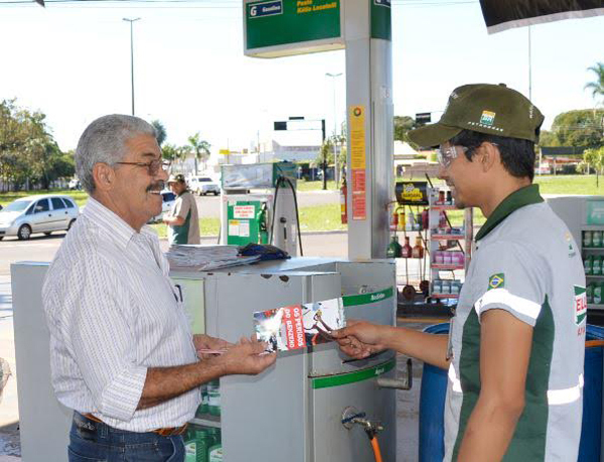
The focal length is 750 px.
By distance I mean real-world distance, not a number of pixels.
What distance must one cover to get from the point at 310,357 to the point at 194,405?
117 centimetres

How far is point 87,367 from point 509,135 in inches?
54.7

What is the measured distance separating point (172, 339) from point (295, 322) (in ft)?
1.50

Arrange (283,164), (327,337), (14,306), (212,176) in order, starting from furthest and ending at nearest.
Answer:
(212,176) → (283,164) → (14,306) → (327,337)

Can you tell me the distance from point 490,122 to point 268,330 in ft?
3.47

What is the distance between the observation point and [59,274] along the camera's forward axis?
7.66 feet

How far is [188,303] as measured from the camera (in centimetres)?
398

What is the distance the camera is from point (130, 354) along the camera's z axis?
228cm

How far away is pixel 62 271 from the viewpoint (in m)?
2.33

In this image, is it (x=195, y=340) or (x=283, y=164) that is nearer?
(x=195, y=340)

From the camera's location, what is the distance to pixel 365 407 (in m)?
3.92

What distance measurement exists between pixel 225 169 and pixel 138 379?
1011 cm

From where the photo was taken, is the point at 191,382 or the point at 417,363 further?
the point at 417,363

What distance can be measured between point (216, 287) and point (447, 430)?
1961mm

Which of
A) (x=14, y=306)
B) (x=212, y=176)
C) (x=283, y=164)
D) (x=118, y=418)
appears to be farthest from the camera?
(x=212, y=176)

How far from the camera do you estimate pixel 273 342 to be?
8.58 ft

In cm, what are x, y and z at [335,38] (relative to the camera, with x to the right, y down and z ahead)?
(38, -218, 856)

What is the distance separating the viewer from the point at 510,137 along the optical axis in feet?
6.73

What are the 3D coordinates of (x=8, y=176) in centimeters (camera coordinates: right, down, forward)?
(-2449, -454, 6294)

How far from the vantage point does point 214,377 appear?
2416mm

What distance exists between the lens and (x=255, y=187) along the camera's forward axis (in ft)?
38.4

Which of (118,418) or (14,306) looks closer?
(118,418)

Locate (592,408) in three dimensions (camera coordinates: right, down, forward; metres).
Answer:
(1.46, 0.89, 3.78)
